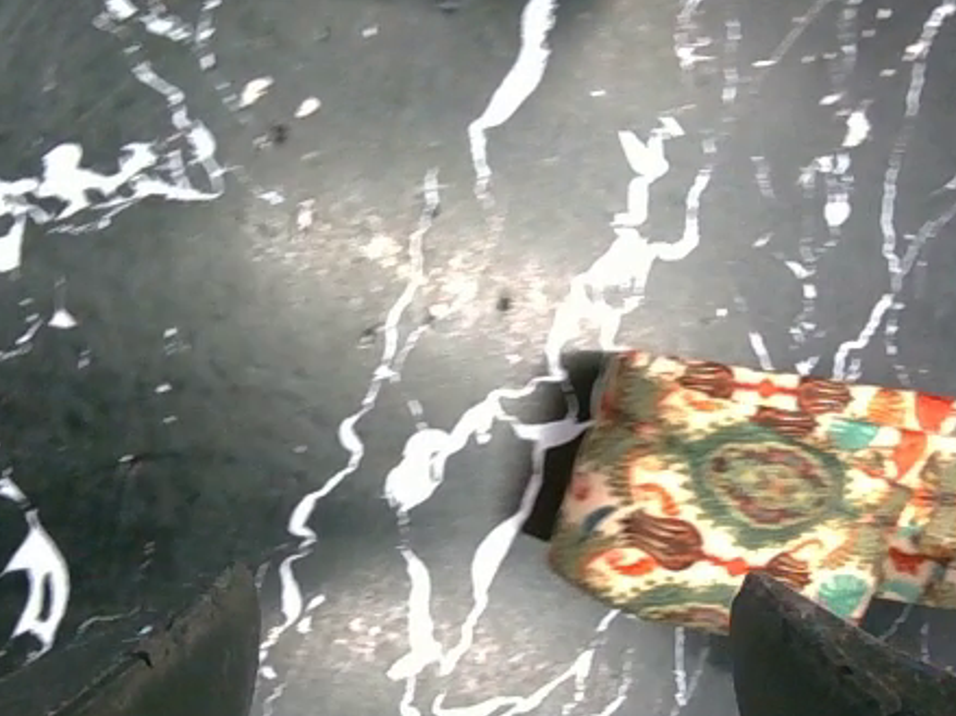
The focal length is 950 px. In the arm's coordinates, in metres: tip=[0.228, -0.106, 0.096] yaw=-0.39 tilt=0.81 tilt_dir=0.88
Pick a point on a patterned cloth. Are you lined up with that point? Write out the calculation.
Patterned cloth: pixel (859, 490)
Spot straight below the gripper: (394, 515)
Error right in the image ≈ 0.098 m
Error up in the image ≈ 0.008 m
Image right, in the arm's axes = (cos(yaw), sin(yaw)) = (cos(-0.39), sin(-0.39)) = (0.925, -0.380)
Image up, in the arm's axes = (-sin(yaw), cos(yaw)) = (0.380, 0.925)
Move = error right * image right + error up * image up = 0.098 * (0.925, -0.380) + 0.008 * (0.380, 0.925) = (0.094, -0.030) m
Target = tip + move = (0.228, -0.106) + (0.094, -0.030) = (0.322, -0.136) m
Distance to move = sqrt(0.094^2 + (-0.030)^2) = 0.099 m
Lined up (within 0.02 m)? 0.099 >= 0.02, so no
